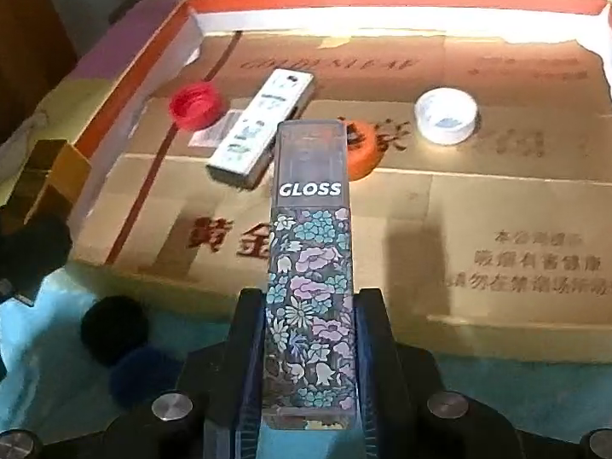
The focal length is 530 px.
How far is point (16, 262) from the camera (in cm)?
14.3
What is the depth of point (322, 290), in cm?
11.4
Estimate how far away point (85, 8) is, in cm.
211.4
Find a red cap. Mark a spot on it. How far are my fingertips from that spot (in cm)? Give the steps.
Where the fingertips would meet: pixel (318, 313), depth ≈ 12.9 cm
Red cap: pixel (198, 105), depth ≈ 30.4 cm
Ahead = object depth - fingertip depth = 30.4 - 12.9 = 17.5 cm
Right of the fingertips ≈ -7.0 cm
Down from the fingertips ≈ -7.4 cm
Total distance = √(ahead² + right² + down²) = √(17.5² + (-7.0)² + (-7.4)²) = 20.2 cm
